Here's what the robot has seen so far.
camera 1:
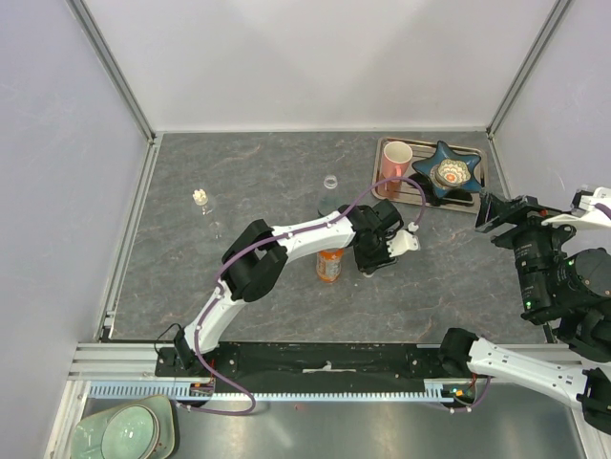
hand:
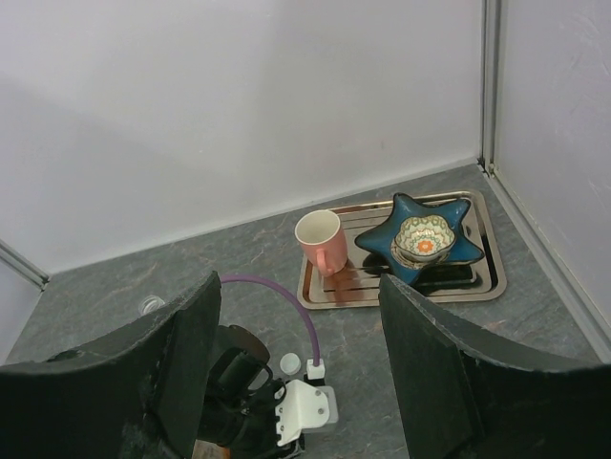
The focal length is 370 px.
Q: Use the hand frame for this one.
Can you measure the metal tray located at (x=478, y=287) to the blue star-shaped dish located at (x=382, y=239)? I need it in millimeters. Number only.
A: 179
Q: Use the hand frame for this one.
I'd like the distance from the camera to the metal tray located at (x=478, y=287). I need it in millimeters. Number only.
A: 592
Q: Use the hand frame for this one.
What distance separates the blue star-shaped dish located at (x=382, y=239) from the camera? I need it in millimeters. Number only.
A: 686
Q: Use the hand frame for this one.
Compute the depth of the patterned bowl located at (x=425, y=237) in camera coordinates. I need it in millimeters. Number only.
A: 661
